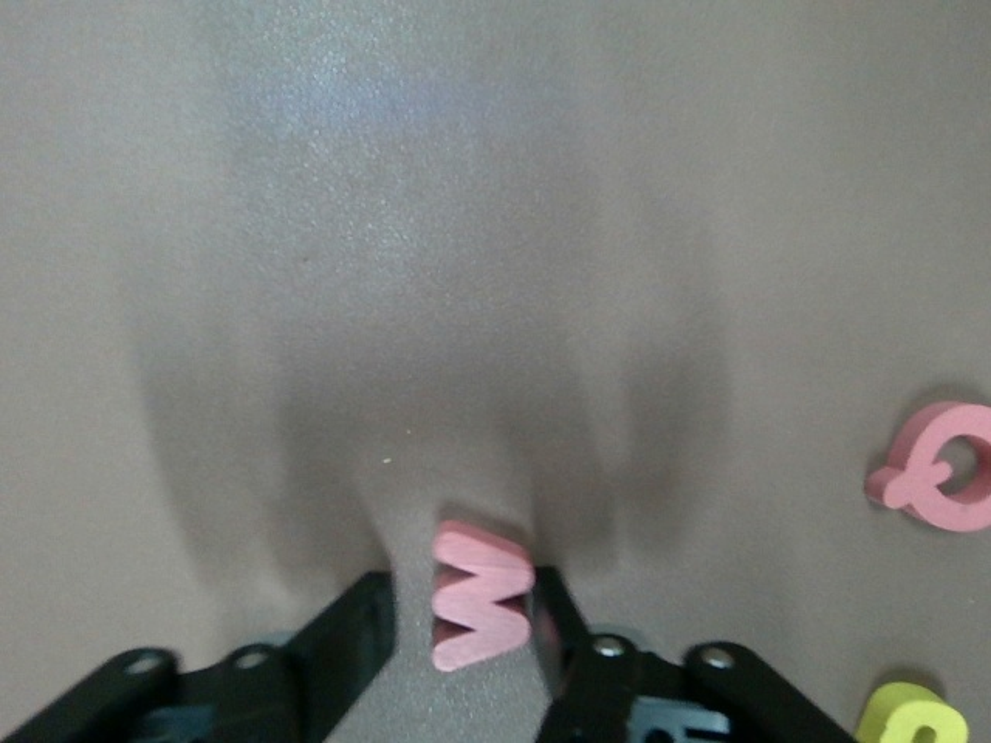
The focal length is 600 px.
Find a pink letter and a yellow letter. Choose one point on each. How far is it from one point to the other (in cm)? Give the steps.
Pink letter: pixel (479, 598), depth ~ 14.4 cm
Yellow letter: pixel (912, 715), depth ~ 15.5 cm
Difference across the image ~ 11.8 cm
Depth difference = 15.5 - 14.4 = 1.1 cm
Total distance = sqrt(difference across the image**2 + depth difference**2) = sqrt(11.8**2 + 1.1**2) = 11.9 cm
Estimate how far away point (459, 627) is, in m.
0.148
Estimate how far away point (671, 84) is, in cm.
14.1
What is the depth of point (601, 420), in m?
0.149
